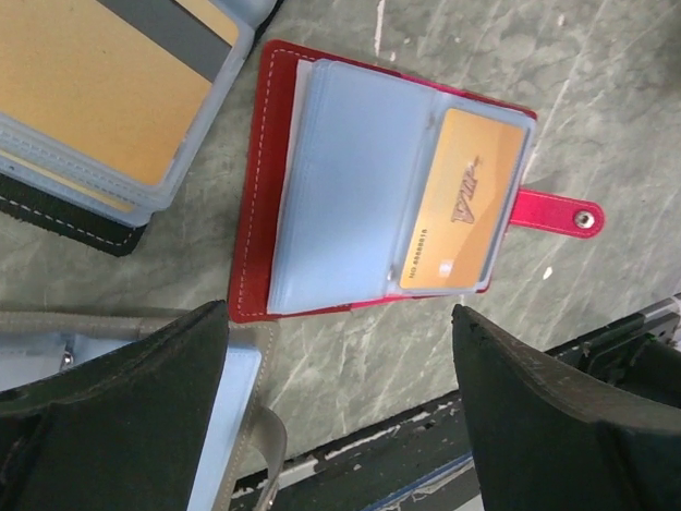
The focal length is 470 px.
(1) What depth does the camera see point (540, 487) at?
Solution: About 0.076 metres from the camera.
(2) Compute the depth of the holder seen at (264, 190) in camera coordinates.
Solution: Close to 0.171 metres.
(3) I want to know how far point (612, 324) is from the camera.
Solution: Roughly 0.431 metres.
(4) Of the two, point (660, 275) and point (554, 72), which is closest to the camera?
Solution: Point (554, 72) is closer.
